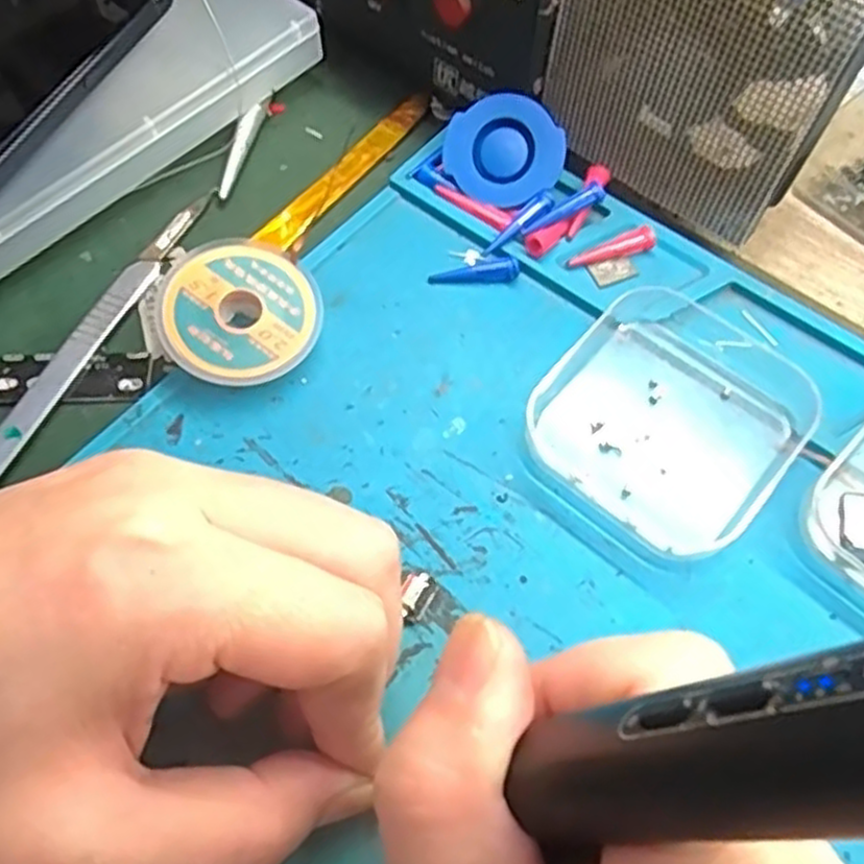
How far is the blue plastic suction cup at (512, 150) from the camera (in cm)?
25.1
